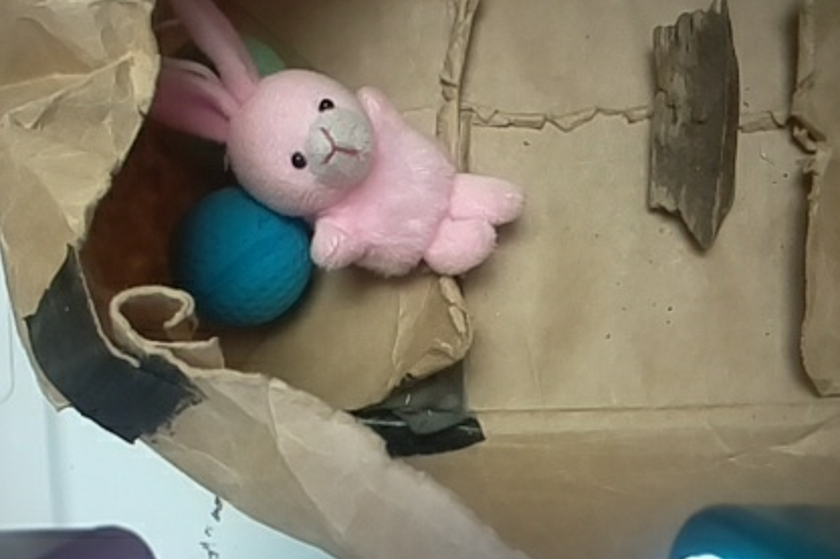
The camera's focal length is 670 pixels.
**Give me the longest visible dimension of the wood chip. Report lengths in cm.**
Maybe 7 cm.

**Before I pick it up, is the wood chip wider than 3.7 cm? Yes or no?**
no

